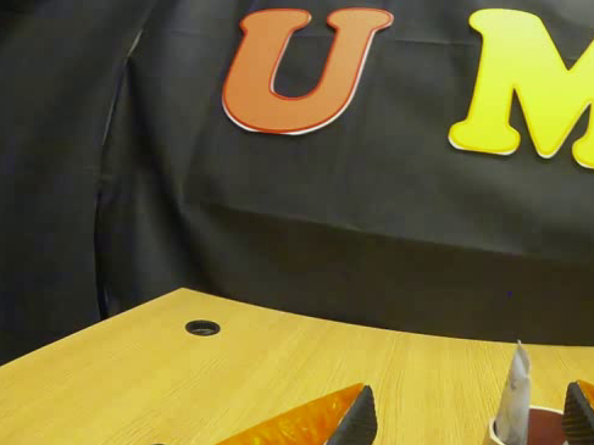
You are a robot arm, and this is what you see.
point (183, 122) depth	28 inches
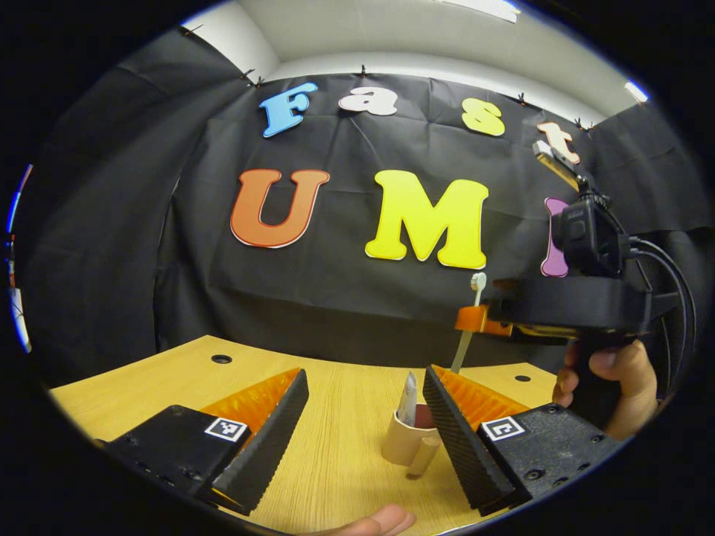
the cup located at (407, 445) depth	8 inches
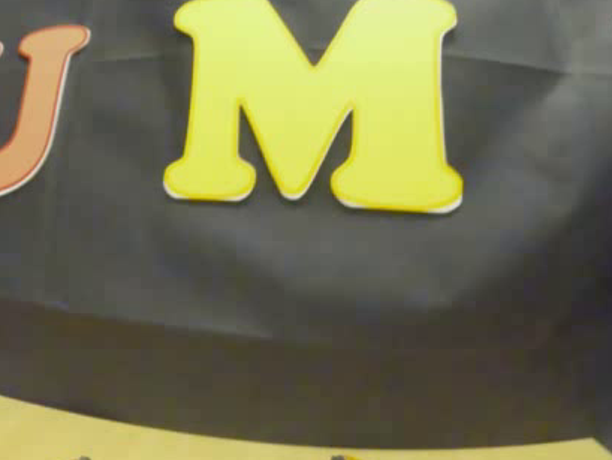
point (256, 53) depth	23 inches
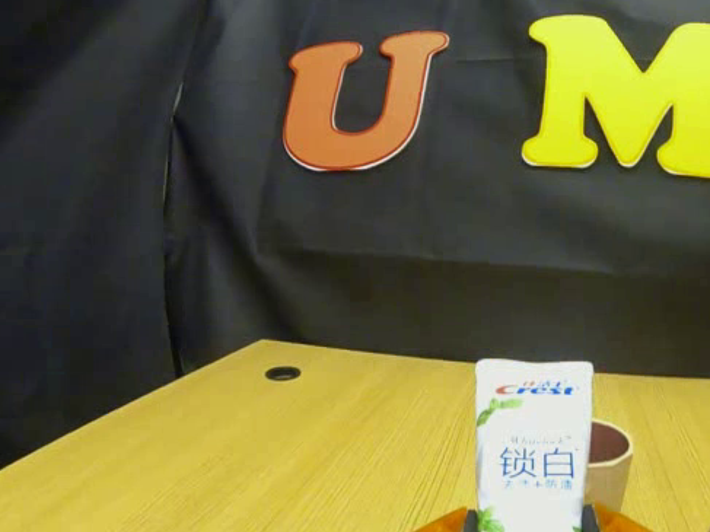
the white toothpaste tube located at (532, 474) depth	4 inches
